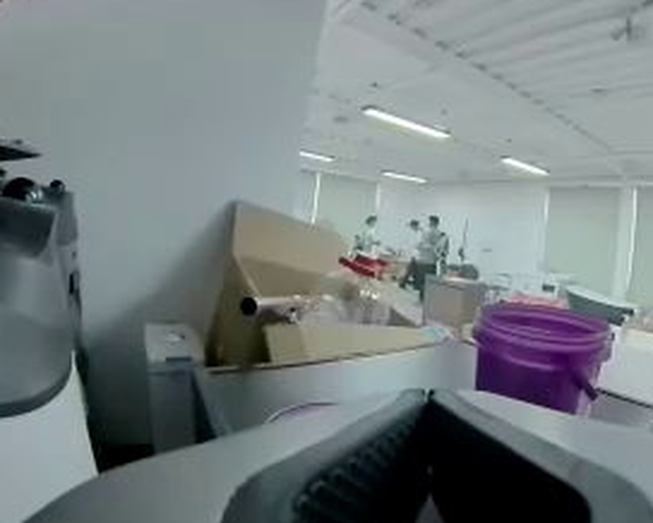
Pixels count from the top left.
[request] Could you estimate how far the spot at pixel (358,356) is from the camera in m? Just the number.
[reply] 0.74
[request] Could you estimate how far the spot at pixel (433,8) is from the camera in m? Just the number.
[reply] 1.99
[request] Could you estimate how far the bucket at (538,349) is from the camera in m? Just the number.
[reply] 0.31
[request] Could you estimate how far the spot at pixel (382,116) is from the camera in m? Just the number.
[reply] 3.69
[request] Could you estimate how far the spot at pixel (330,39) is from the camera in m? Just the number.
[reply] 2.59
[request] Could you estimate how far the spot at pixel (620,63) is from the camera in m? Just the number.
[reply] 1.91
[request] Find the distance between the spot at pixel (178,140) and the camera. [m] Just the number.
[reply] 1.31
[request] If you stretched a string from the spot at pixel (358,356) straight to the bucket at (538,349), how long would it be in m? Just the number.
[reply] 0.46
